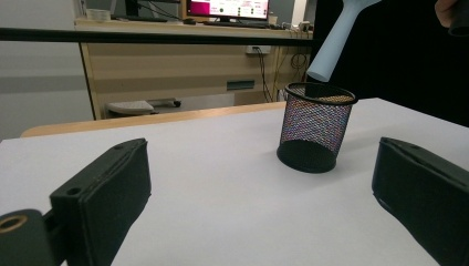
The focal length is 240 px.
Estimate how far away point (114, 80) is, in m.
1.295
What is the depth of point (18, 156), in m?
0.297
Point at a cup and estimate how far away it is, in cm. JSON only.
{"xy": [320, 102], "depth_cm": 26.8}
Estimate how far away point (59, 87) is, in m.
1.156
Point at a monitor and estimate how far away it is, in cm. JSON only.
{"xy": [256, 11], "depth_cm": 174.9}
